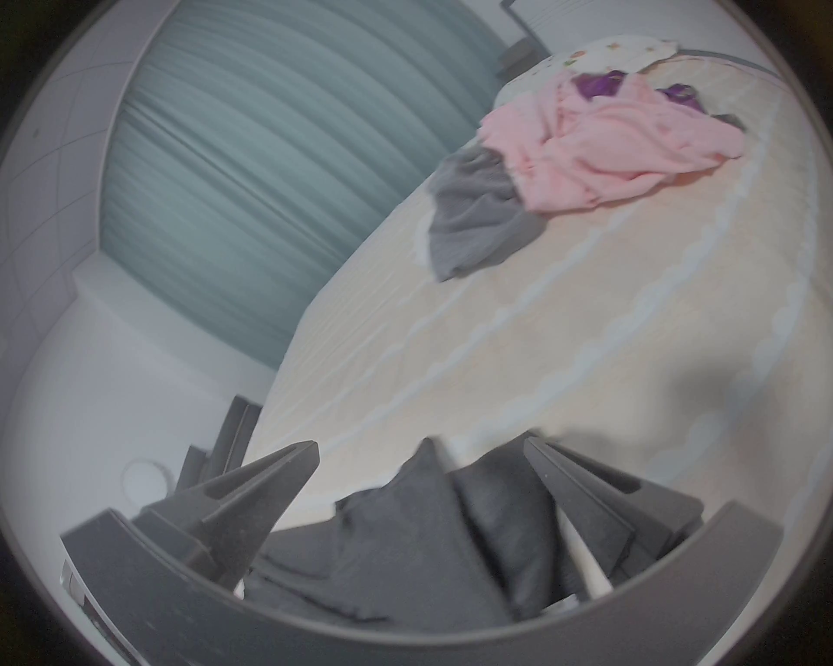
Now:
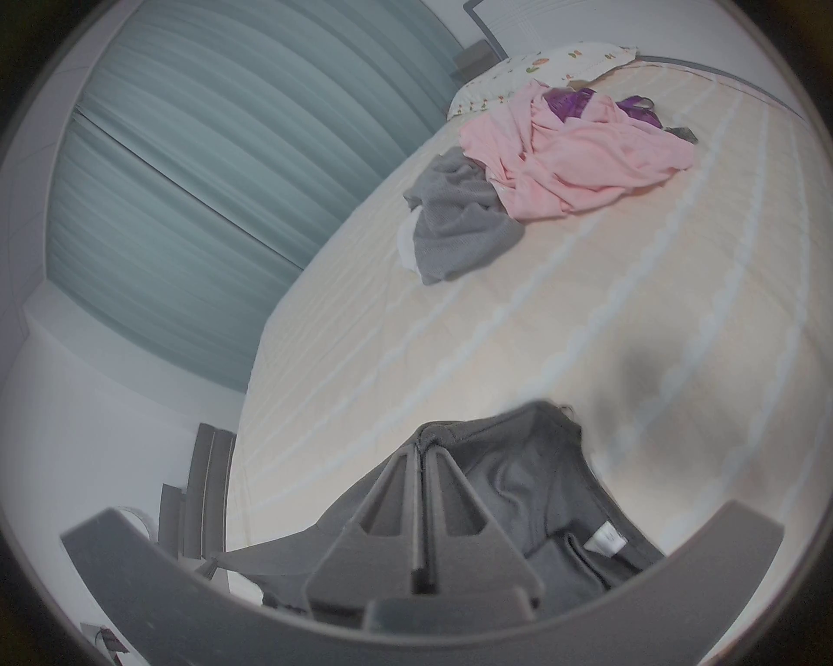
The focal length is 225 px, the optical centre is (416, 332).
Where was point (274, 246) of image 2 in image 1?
[319, 237]
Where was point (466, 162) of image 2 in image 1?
[483, 152]
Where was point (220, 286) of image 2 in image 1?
[266, 271]
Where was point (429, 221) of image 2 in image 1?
[439, 214]
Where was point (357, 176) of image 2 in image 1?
[401, 175]
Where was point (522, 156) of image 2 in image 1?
[543, 142]
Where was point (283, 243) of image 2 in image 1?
[327, 235]
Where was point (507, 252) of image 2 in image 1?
[523, 248]
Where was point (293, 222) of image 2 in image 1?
[337, 215]
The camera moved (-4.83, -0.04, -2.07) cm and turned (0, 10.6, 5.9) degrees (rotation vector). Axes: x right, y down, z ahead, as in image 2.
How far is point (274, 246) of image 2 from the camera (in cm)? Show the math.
Same point in image 1: (319, 237)
Lens distortion: too large to triangulate
Estimated depth ≈ 124.2 cm
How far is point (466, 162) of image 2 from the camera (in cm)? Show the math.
Same point in image 1: (483, 152)
Lens distortion: too large to triangulate
Estimated depth ≈ 26.0 cm
